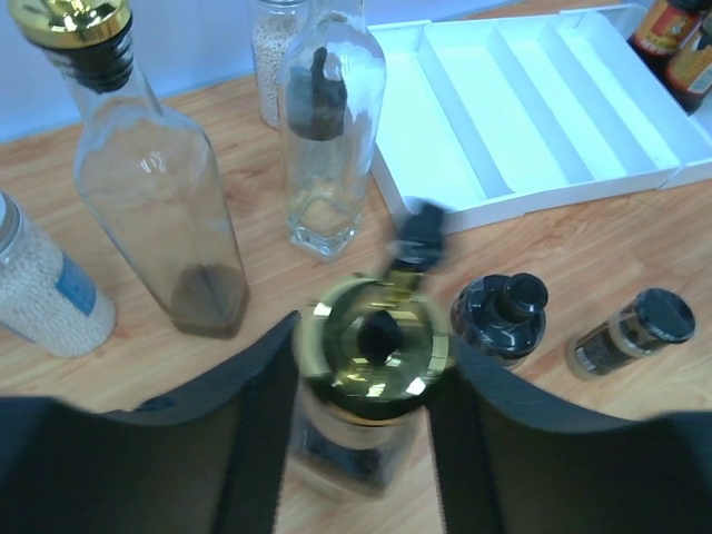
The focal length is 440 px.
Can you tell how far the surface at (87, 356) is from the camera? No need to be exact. 34cm
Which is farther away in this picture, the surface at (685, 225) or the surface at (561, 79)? the surface at (561, 79)
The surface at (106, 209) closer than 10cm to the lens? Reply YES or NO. NO
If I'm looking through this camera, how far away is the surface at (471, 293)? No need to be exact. 28cm
